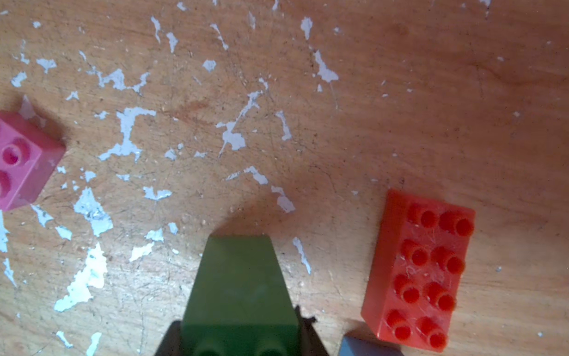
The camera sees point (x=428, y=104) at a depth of sixteen centimetres.
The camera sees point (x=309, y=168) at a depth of sixteen centimetres.
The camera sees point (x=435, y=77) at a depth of sixteen centimetres.
